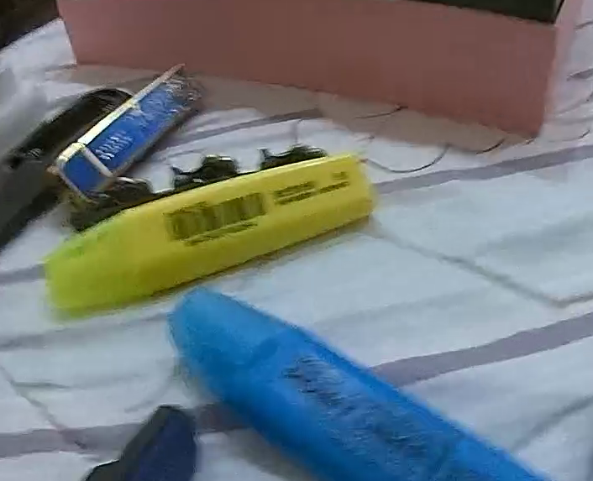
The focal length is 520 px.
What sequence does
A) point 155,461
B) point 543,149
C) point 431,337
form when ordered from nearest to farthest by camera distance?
point 155,461 → point 431,337 → point 543,149

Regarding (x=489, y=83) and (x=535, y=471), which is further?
(x=489, y=83)

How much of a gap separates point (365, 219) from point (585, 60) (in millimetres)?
158

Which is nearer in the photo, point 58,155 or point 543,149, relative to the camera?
point 543,149

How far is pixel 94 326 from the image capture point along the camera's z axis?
0.144m

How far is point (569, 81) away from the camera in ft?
0.671

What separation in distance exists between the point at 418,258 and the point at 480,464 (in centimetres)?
6.6

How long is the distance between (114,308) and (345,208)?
75 millimetres

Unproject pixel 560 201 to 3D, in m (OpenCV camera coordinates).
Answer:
(0.084, -0.014, 0.150)

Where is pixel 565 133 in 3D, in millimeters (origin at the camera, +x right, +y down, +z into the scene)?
(101, -43, 176)

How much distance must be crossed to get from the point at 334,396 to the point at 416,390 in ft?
0.074

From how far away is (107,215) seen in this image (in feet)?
0.548

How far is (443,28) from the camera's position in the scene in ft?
0.568

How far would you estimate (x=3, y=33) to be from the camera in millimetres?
1666

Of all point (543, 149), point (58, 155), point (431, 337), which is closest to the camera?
point (431, 337)

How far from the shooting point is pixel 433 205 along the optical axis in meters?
0.157

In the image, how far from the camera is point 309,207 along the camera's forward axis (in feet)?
0.493

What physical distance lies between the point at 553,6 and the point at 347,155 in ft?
0.286

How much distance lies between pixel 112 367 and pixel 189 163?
89mm

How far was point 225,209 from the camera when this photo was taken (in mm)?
150

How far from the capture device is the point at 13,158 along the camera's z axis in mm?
199

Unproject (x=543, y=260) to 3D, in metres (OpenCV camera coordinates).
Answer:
(0.069, 0.005, 0.134)
